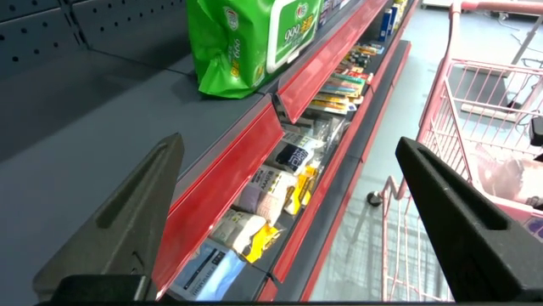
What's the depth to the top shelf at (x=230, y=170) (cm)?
24.0 cm, roughly.
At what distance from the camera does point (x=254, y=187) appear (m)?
0.653 m, roughly.
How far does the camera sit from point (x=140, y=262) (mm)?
Depth: 87 mm.
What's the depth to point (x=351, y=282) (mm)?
1053 mm from the camera.
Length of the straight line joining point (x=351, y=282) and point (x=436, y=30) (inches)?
Estimated: 106.1 in.
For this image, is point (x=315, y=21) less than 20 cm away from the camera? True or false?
false
